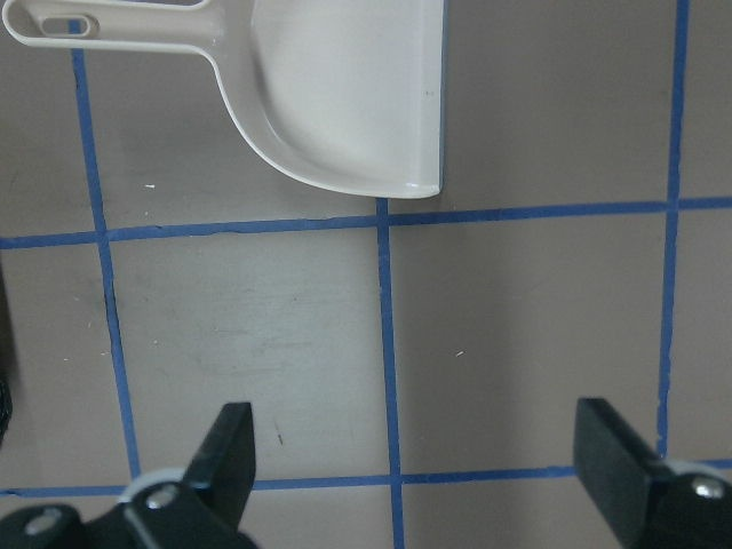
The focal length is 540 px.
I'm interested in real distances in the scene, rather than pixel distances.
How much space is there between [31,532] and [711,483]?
116mm

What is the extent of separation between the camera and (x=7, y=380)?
478 millimetres

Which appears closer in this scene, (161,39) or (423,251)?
(161,39)

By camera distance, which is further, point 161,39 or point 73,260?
point 73,260

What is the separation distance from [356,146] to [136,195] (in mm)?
189

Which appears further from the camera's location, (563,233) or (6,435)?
(6,435)

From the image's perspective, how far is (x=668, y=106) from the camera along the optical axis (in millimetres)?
427

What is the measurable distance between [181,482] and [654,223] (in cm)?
44.2

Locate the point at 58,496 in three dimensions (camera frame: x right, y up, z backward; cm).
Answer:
(-29.7, -21.0, -49.9)

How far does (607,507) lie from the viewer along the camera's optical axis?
0.403 ft

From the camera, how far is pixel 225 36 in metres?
0.389

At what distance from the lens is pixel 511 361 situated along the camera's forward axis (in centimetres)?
46.7

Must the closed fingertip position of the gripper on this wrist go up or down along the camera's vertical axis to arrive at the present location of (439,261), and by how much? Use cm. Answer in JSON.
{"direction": "up", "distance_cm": 4.9}

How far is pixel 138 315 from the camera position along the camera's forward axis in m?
0.465

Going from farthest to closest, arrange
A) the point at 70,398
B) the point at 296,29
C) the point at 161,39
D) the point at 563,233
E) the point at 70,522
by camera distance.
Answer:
the point at 70,398 > the point at 563,233 > the point at 296,29 > the point at 161,39 > the point at 70,522

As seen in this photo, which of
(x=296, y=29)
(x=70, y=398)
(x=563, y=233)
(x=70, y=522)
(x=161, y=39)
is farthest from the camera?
(x=70, y=398)

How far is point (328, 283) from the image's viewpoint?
458 millimetres

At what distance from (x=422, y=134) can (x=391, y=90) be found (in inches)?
1.65

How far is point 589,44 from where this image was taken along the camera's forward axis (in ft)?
1.376

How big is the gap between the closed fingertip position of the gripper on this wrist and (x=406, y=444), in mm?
343

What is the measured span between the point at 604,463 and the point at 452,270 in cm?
33.3

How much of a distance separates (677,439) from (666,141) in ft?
0.862

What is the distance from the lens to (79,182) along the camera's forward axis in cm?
44.6

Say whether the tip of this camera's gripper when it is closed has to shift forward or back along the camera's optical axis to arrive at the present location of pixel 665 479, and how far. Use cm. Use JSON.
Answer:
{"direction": "back", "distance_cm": 5.6}

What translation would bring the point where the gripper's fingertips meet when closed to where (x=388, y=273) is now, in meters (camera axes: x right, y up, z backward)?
(0.000, 0.038, -0.296)

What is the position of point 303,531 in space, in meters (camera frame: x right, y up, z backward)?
(-0.067, -0.242, -0.500)

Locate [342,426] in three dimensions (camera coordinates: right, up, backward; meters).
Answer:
(-0.029, -0.137, -0.480)
